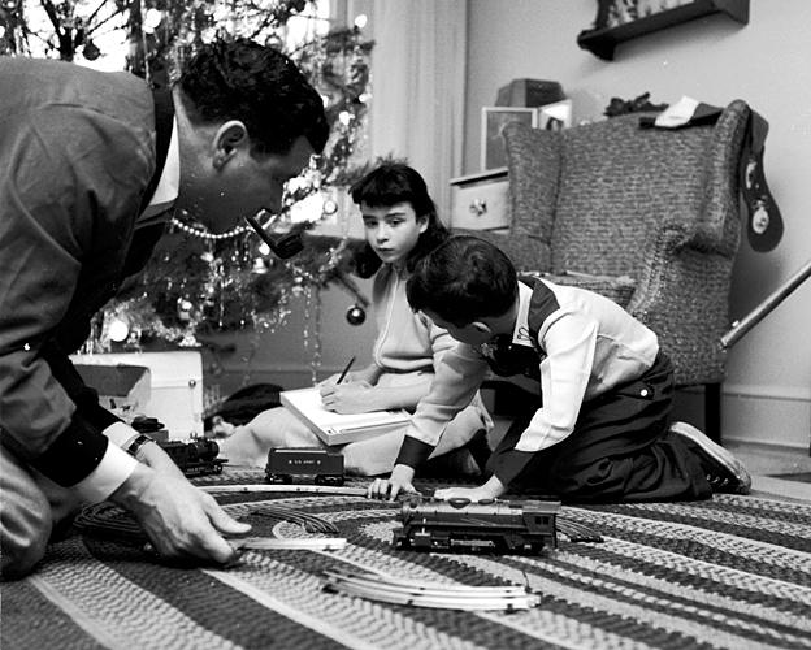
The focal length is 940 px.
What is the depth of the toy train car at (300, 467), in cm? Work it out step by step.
Edges: (266, 465), (344, 467)
Real size ≈ 12.5 cm
Size in pixels = √((344 - 266)² + (467 - 465)²) = 78 px
Distance from the camera = focal length × real size / size in pixels = 940 × 12.5 / 78 = 150.6 cm
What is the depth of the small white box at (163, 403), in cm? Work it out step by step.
Edges: (73, 359), (203, 360)
Real size ≈ 28.6 cm
Size in pixels = √((203 - 73)² + (360 - 359)²) = 130 px
Distance from the camera = focal length × real size / size in pixels = 940 × 28.6 / 130 = 206.8 cm
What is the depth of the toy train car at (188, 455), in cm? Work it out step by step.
Edges: (162, 448), (217, 443)
Real size ≈ 9.6 cm
Size in pixels = √((217 - 162)² + (448 - 443)²) = 55 px
Distance from the camera = focal length × real size / size in pixels = 940 × 9.6 / 55 = 164.1 cm
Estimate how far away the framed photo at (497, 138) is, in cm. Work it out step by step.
Edges: (504, 106), (504, 168)
Real size ≈ 20.6 cm
Size in pixels = 168 - 106 = 62 px
Distance from the camera = focal length × real size / size in pixels = 940 × 20.6 / 62 = 312.3 cm
